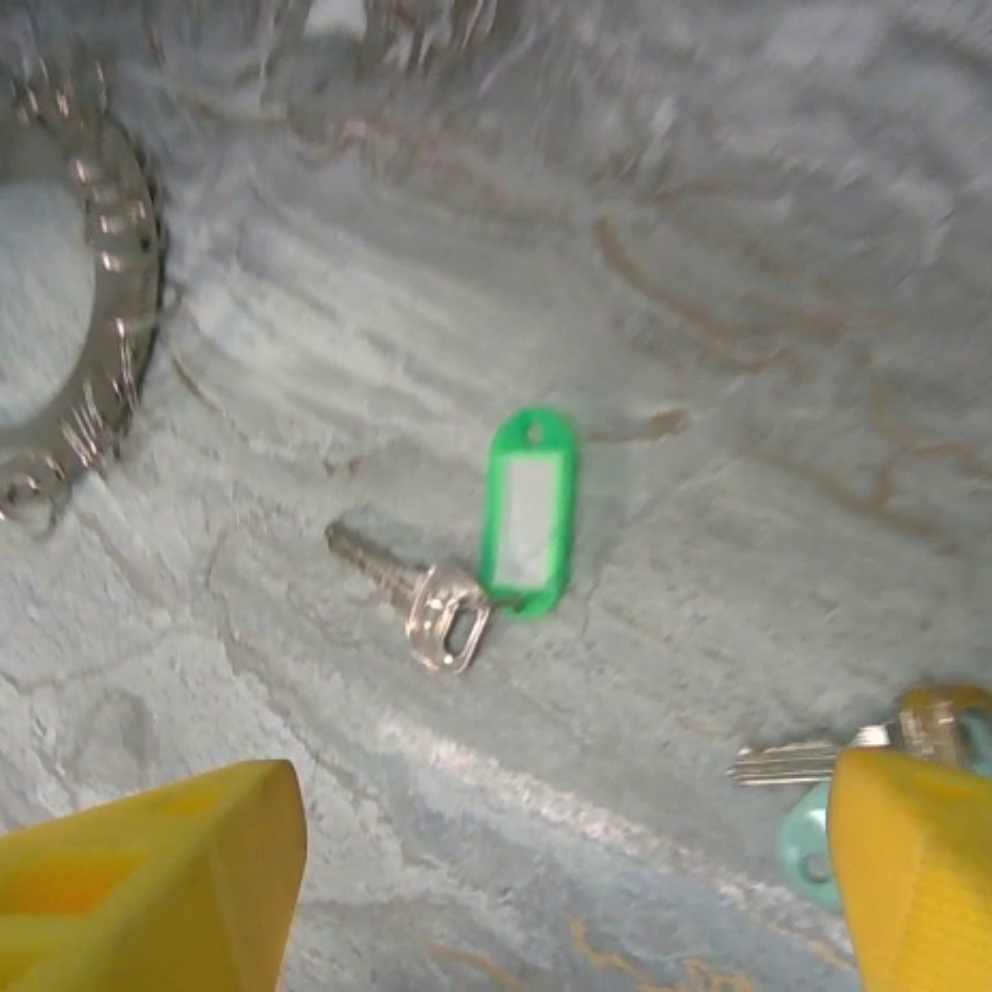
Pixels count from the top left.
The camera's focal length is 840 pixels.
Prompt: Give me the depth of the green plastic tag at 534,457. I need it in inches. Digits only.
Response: 7.7

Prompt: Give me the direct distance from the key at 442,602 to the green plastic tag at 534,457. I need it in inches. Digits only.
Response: 1.7

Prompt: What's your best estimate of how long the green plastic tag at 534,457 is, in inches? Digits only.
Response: 1.9

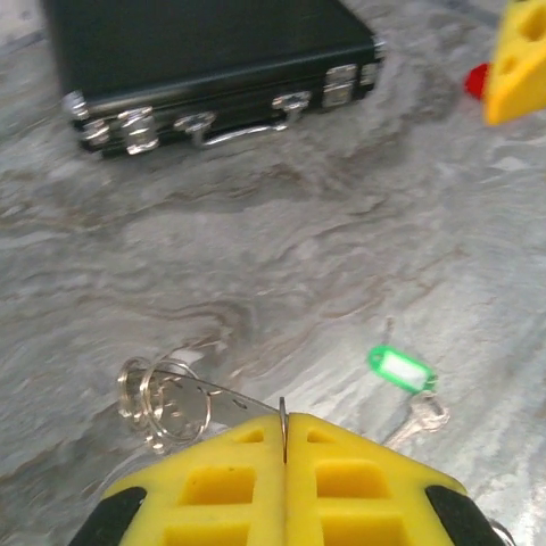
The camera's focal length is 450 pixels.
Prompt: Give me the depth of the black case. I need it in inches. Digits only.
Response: 14.8

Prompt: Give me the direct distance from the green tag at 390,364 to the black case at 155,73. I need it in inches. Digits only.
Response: 11.9

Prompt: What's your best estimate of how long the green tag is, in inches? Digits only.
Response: 1.9

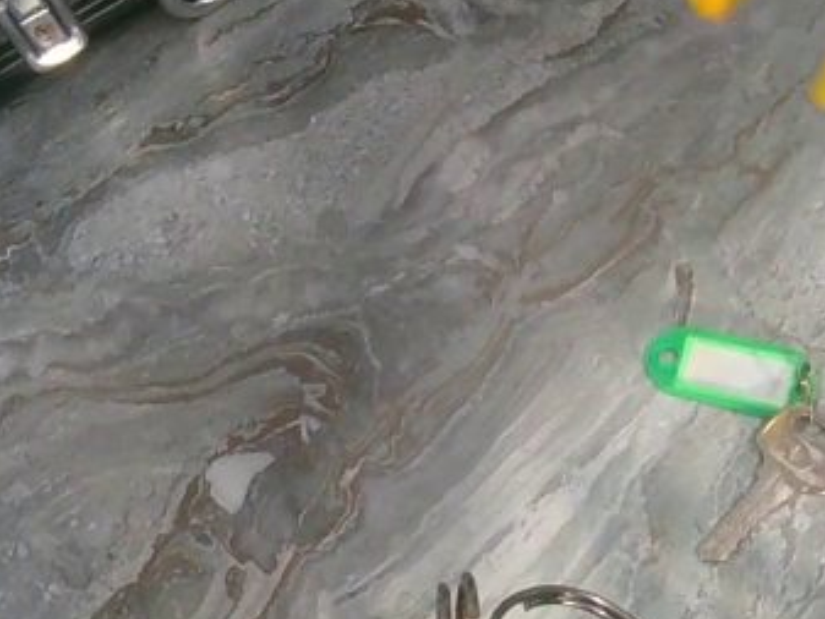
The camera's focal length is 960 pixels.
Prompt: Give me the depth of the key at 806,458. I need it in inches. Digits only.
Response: 10.4

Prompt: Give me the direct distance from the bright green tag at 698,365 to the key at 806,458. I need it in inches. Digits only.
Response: 1.6

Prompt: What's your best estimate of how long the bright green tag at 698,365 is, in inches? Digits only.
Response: 1.9

